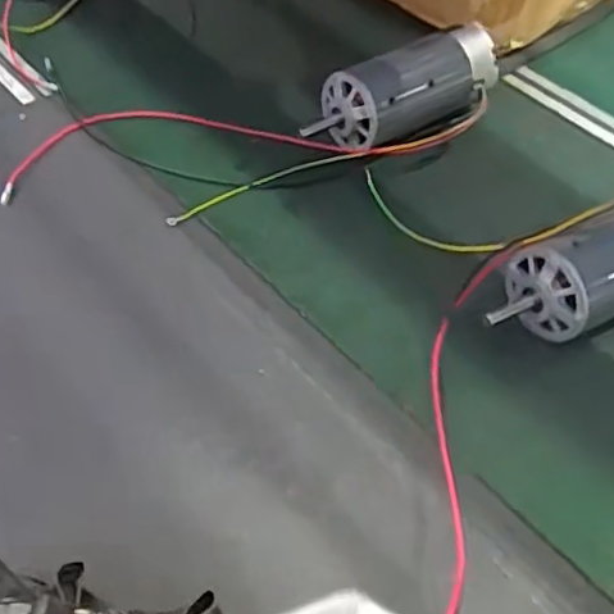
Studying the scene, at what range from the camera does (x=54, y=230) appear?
636 millimetres

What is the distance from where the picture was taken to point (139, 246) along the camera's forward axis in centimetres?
63.9

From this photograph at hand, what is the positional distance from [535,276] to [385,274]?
0.118 meters

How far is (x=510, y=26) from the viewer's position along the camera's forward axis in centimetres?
85.2

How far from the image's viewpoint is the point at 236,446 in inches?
21.13

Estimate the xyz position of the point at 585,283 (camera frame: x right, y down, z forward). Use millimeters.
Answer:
(214, -17, 590)

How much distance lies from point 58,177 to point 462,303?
1.269 feet

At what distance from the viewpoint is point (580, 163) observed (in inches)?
33.48

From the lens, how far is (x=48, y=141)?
0.697 meters

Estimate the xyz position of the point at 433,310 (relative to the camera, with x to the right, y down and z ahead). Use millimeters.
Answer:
(101, 4, 602)

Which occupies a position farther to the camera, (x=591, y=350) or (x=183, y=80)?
(x=183, y=80)

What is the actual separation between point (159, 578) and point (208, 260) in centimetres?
28.4

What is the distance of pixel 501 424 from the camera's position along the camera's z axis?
1.853 ft

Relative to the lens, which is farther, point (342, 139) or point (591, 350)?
point (342, 139)

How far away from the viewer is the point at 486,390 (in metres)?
0.578

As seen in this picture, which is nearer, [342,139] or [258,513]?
[258,513]

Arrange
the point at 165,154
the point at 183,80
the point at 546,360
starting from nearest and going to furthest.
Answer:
the point at 546,360 < the point at 165,154 < the point at 183,80

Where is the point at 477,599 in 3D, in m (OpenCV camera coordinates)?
(0.108, 0.188, 0.471)

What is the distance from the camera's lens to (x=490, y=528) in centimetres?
50.9

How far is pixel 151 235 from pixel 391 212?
234 millimetres

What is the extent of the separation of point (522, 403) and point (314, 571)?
21.7cm

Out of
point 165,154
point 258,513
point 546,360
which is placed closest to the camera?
point 258,513

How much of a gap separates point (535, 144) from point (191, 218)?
412 millimetres
